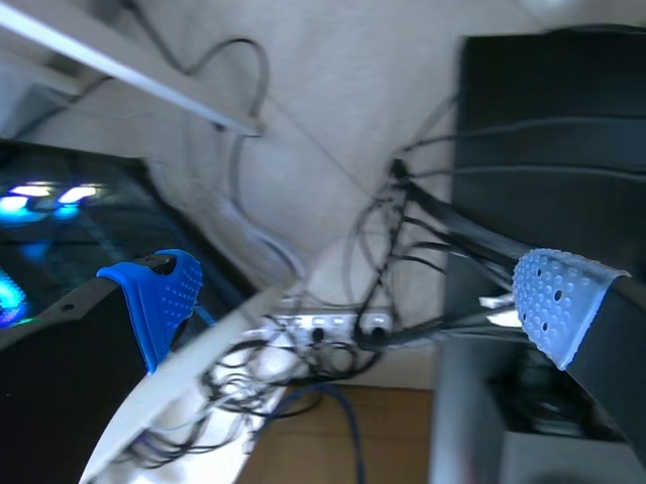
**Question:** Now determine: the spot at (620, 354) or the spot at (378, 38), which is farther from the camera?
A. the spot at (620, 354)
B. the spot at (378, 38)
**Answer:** B. the spot at (378, 38)

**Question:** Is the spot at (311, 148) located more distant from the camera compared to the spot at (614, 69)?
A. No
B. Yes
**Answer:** B. Yes

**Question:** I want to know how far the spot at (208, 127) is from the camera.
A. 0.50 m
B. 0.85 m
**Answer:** B. 0.85 m

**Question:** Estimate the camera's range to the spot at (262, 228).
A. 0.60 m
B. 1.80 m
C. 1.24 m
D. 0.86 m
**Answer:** D. 0.86 m

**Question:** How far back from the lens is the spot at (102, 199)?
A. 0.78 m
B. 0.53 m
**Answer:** A. 0.78 m

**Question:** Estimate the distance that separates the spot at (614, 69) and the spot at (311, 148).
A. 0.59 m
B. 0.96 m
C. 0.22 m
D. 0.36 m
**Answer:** A. 0.59 m

